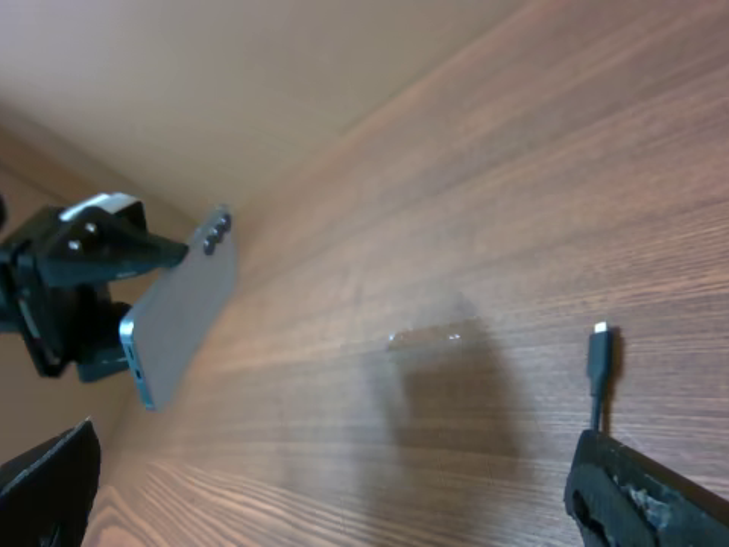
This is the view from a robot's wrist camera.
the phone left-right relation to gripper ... Left.
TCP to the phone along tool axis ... 17.8 centimeters.
